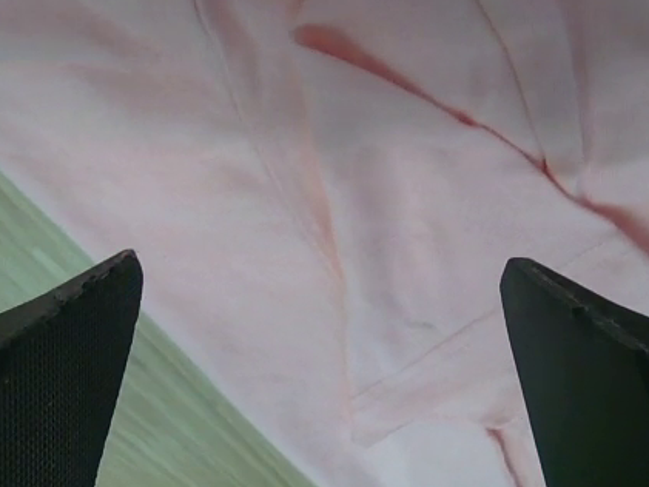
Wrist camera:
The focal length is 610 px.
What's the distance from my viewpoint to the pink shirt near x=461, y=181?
18.5 centimetres
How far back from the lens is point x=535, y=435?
13.3 centimetres
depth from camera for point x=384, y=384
27.4 centimetres
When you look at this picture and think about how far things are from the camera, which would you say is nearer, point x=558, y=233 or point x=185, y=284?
Point x=558, y=233
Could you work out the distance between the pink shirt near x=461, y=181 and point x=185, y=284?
10.8 centimetres
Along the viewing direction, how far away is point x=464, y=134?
17.2 centimetres
